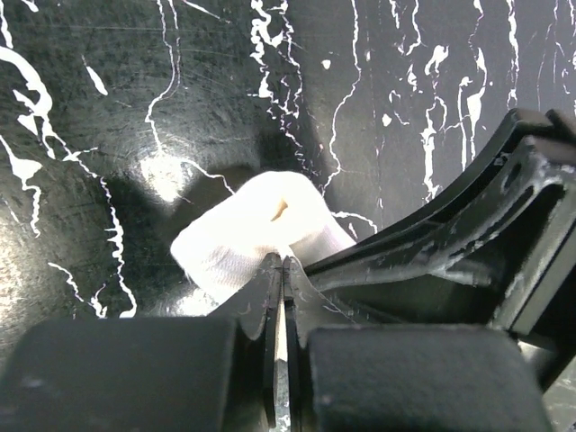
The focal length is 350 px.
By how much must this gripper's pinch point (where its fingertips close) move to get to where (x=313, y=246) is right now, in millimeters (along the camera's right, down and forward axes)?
(13, -7, 10)

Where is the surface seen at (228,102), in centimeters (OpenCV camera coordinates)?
(-2.6, -5.1, 15.1)

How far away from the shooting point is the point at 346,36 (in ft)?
0.571

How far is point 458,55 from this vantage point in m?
0.216

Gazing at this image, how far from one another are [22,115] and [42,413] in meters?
0.123

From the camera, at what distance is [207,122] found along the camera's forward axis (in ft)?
0.486

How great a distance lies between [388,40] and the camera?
0.187 m

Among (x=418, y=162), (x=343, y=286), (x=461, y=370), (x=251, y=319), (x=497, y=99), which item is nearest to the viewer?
(x=461, y=370)

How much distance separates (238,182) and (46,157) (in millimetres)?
73

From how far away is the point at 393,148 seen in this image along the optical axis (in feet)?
0.667

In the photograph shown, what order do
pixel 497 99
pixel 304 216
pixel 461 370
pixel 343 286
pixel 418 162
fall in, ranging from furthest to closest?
pixel 497 99 → pixel 418 162 → pixel 304 216 → pixel 343 286 → pixel 461 370

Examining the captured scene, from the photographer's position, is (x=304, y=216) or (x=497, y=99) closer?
(x=304, y=216)

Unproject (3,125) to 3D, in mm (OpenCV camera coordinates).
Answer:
(-95, -31, 115)

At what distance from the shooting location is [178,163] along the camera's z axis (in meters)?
0.145

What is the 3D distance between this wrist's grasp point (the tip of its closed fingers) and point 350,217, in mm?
63

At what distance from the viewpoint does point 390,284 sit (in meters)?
0.115

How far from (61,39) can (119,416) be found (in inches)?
5.31

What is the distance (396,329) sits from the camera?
0.114 feet

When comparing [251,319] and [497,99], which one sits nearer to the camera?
[251,319]

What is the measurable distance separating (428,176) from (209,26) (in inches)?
6.09

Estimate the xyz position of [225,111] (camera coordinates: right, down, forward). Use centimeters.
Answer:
(-2.8, -4.7, 15.1)

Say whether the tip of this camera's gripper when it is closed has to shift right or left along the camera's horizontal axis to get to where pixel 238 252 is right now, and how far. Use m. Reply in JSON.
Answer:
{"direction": "left", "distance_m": 0.019}

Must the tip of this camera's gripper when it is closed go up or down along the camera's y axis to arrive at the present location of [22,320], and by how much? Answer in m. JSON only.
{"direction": "down", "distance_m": 0.018}

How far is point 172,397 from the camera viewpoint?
0.035 m

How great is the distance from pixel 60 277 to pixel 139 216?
0.036 metres

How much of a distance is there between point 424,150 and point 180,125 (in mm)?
147
